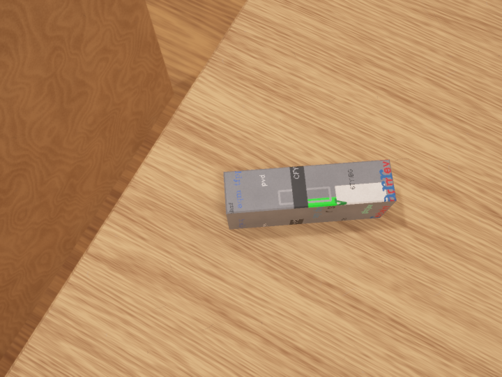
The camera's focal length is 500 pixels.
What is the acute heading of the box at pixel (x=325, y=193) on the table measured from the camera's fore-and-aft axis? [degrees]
86

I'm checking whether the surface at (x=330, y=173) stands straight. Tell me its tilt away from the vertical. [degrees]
90

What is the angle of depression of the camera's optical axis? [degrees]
72

